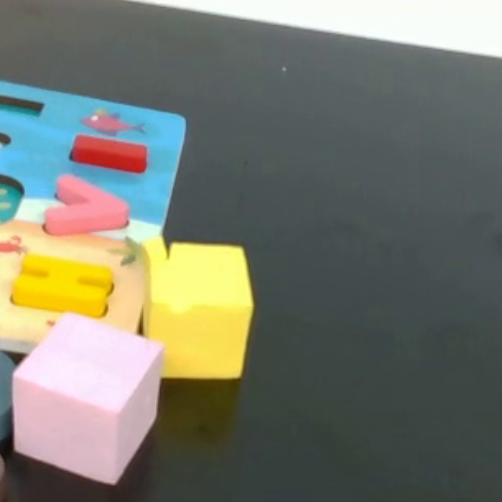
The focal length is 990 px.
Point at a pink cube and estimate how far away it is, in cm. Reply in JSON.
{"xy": [88, 382], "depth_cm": 23.6}
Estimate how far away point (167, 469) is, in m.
0.252
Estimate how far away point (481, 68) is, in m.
0.450
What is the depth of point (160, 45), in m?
0.402
